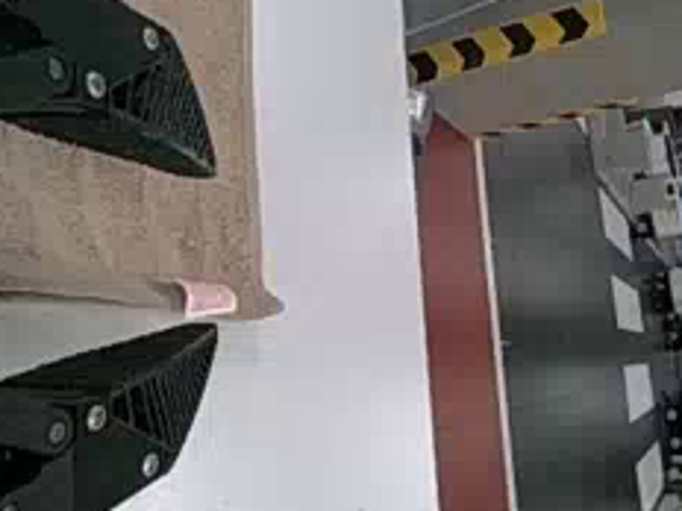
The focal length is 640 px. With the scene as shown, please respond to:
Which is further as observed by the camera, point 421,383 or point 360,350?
point 421,383

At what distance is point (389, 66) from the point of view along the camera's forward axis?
502 millimetres

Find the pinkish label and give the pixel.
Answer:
(207, 298)

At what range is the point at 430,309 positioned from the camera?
8.284 ft

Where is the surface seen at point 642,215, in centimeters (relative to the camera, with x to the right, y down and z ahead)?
(414.2, -54.5, 826.1)

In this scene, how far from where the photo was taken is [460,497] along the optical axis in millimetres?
2517

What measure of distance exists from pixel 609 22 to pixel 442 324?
1308 mm

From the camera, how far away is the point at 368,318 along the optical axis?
421 millimetres

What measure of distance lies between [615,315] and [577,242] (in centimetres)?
149.6

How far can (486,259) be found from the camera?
10.401 feet

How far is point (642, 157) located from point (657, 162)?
0.95m

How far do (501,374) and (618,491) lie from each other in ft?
9.07

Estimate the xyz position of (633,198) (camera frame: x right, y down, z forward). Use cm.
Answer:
(385.7, -75.6, 794.0)

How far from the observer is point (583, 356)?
461.3cm

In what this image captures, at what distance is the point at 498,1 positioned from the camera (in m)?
2.19

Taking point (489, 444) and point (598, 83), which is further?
point (489, 444)

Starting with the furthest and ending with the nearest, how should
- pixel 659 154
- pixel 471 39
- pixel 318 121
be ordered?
pixel 659 154, pixel 471 39, pixel 318 121

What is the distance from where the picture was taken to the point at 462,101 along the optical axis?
2611 mm
